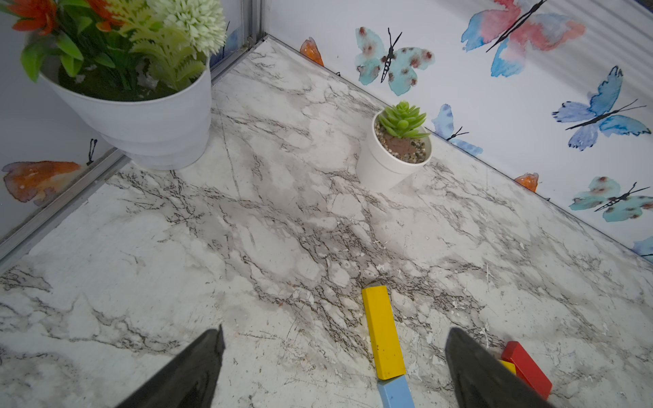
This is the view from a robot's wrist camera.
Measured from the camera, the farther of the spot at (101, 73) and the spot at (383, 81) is the spot at (383, 81).
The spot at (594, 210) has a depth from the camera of fifty-one centimetres.
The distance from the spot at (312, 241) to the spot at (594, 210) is sixty-six centimetres.
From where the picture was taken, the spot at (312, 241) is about thirty centimetres away.
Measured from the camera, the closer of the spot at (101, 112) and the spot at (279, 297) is the spot at (101, 112).
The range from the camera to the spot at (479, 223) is forty-one centimetres.
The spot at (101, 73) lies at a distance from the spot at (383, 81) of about forty-three centimetres.
